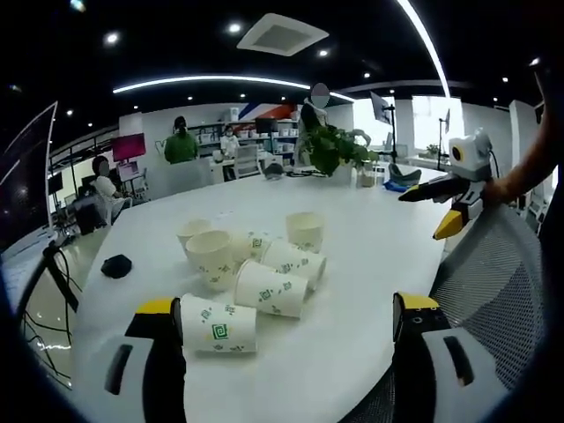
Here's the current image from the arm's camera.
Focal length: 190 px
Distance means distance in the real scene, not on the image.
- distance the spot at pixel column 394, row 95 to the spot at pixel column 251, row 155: 4.88 metres
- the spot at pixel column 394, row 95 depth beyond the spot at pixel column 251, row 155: 1.14 metres
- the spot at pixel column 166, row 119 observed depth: 3.79 metres
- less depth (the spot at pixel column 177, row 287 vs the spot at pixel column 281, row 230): the spot at pixel column 177, row 287
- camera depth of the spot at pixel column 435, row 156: 2.89 metres
